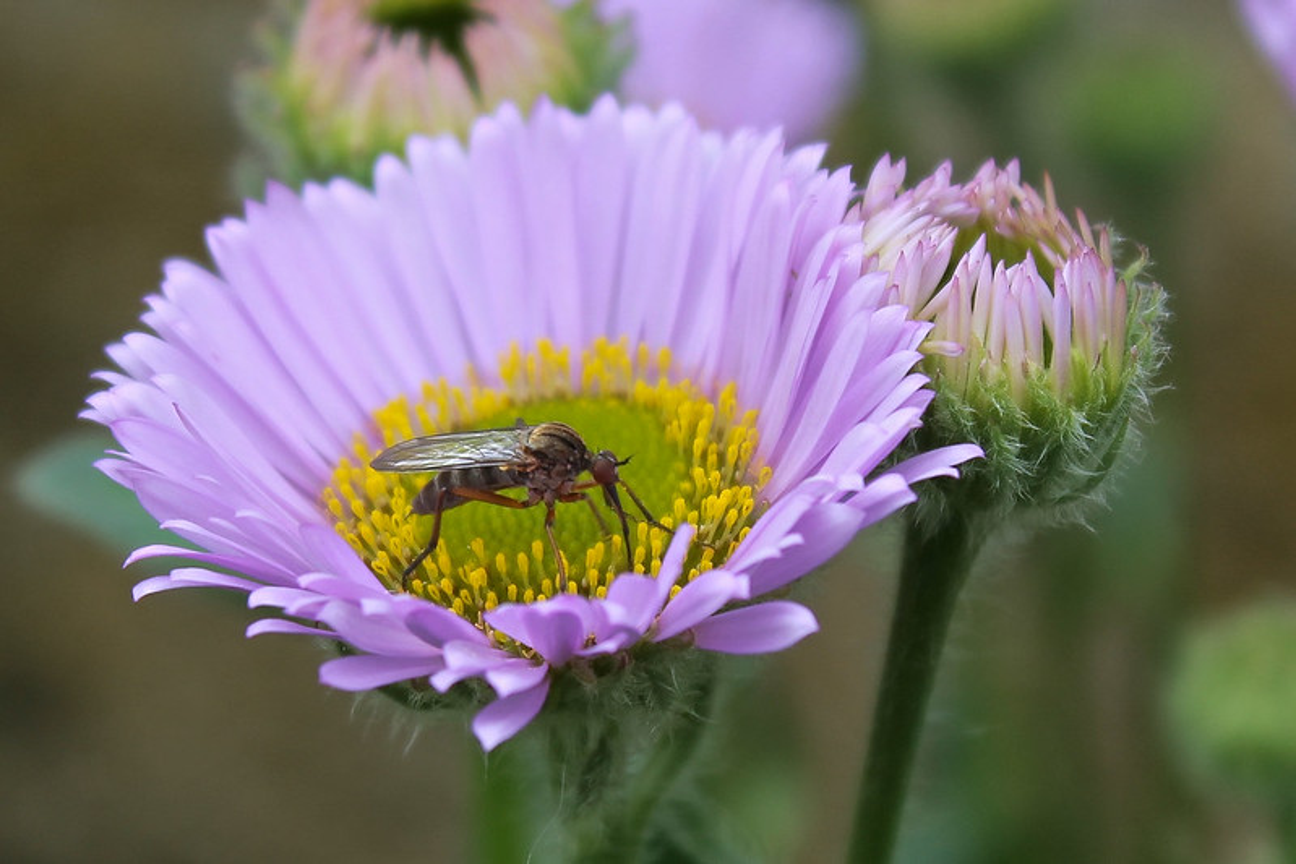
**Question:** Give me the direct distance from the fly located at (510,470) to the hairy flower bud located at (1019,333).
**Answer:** 2.1 cm.

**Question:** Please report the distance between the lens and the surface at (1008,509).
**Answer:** 8.9 cm.

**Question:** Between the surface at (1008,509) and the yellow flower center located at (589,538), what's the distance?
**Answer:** 1.7 cm.

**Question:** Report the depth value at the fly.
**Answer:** 9.6 cm.

